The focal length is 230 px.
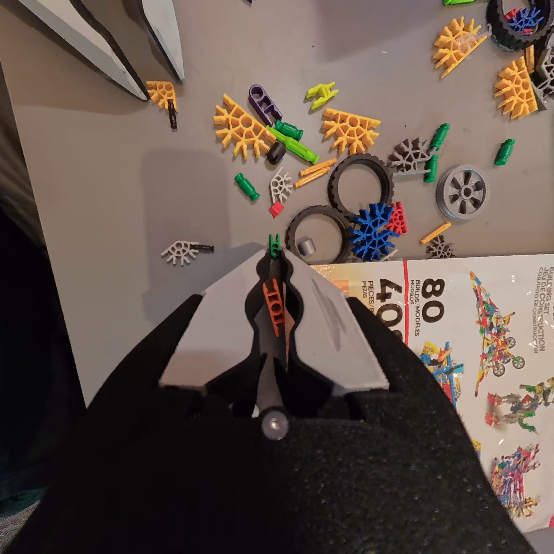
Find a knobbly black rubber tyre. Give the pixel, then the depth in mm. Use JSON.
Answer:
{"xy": [317, 237], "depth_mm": 158}

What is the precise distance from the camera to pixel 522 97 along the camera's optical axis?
167mm

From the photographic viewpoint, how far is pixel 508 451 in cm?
19.0

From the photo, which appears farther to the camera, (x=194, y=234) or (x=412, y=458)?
(x=194, y=234)

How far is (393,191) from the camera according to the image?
156 mm

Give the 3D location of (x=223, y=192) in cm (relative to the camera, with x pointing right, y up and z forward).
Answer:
(-3.3, 5.3, 14.5)

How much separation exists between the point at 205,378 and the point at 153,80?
0.544 ft

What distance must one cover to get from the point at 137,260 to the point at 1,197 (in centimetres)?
17.3

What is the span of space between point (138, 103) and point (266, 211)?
3.70 inches

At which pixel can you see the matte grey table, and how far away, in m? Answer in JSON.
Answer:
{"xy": [120, 192], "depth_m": 0.136}

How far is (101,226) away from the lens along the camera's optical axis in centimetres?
13.6

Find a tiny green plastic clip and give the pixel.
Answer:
(274, 245)

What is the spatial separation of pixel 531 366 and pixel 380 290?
152 millimetres

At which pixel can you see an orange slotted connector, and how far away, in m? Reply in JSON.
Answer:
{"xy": [272, 308], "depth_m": 0.155}

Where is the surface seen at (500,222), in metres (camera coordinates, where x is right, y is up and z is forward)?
(0.172, 0.042, 0.179)

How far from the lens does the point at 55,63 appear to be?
0.12m

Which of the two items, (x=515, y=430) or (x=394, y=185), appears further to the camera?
(x=515, y=430)

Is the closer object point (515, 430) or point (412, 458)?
point (412, 458)

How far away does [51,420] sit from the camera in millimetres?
180

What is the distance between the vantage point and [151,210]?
0.14 m

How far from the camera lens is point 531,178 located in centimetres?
17.9
